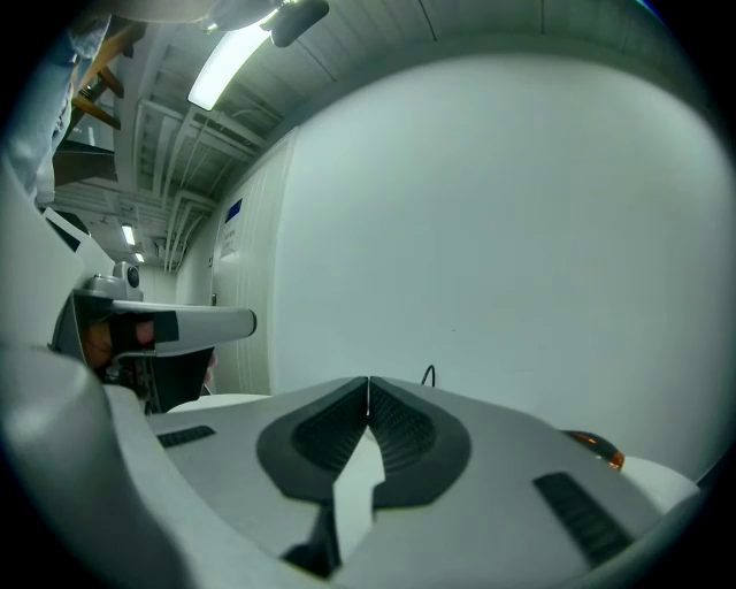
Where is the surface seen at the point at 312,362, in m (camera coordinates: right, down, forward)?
(-0.180, 0.221, 0.510)

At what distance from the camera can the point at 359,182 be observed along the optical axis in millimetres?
478

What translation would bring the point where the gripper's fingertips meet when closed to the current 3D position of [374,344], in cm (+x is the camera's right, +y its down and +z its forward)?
(1.9, 7.8, 32.3)

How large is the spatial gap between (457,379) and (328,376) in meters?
0.352

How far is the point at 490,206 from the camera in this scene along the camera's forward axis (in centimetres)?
32.4

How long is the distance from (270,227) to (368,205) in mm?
459

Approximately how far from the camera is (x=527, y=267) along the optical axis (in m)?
0.288

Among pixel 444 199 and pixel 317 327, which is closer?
pixel 444 199

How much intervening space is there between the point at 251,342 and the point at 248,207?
695 millimetres

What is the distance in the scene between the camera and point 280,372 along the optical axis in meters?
0.570

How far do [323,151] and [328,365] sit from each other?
776mm

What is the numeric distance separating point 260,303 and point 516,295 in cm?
82.9

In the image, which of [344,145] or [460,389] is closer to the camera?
[460,389]

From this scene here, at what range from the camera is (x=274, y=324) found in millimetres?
598

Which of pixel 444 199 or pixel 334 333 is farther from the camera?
pixel 334 333

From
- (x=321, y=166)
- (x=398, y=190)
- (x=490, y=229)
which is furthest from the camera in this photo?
(x=321, y=166)

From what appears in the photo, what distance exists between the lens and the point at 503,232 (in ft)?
1.025

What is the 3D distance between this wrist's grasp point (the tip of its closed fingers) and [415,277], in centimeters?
32.4

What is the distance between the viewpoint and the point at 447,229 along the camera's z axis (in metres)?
0.367

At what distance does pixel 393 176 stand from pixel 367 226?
161 mm

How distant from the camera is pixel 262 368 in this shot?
0.615 m

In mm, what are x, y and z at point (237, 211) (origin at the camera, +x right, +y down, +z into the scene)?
(-795, -492, 841)

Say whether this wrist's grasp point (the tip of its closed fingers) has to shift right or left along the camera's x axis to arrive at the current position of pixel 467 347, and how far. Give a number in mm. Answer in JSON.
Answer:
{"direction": "right", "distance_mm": 216}

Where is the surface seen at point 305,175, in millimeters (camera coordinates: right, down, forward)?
(-255, -466, 590)

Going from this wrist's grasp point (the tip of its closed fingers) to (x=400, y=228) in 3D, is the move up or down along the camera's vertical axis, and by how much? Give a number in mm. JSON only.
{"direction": "up", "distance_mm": 215}

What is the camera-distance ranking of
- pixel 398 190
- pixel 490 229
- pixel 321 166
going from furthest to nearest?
1. pixel 321 166
2. pixel 398 190
3. pixel 490 229

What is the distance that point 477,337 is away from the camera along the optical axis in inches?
12.87
